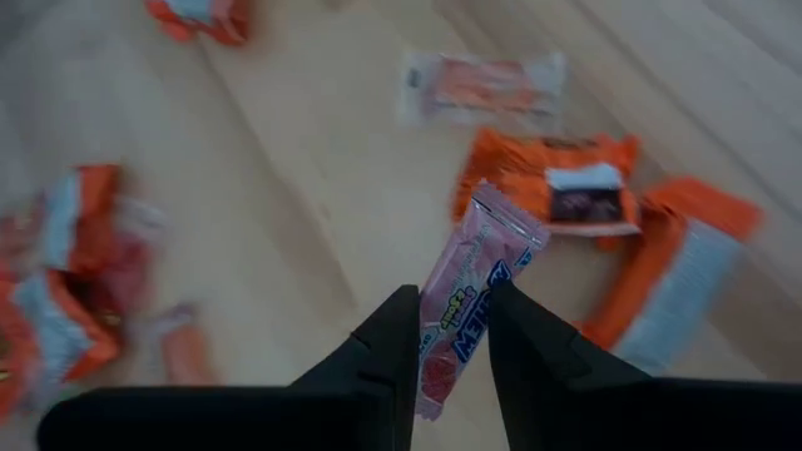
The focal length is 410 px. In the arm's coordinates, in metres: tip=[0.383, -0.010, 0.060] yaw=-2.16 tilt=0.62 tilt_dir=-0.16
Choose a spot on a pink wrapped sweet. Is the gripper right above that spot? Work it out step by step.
Pink wrapped sweet: at (470, 295)
Where the gripper would land: (443, 297)
Offset right in the picture ≈ 0.007 m
Offset up in the picture ≈ 0.001 m
Picture right, in the arm's axes = (cos(yaw), sin(yaw)) = (cos(-2.16), sin(-2.16)) = (-0.556, -0.831)
Picture up, in the arm's axes = (-sin(yaw), cos(yaw)) = (0.831, -0.556)
Move = offset right × picture right + offset up × picture up = 0.007 × (-0.556, -0.831) + 0.001 × (0.831, -0.556) = (-0.003, -0.006) m
Goal = tip + move = (0.383, -0.010) + (-0.003, -0.006) = (0.380, -0.016) m
Length of the move = √((-0.003)² + (-0.006)²) = 0.007 m
Lined up (within 0.02 m)? 0.007 < 0.02, so yes
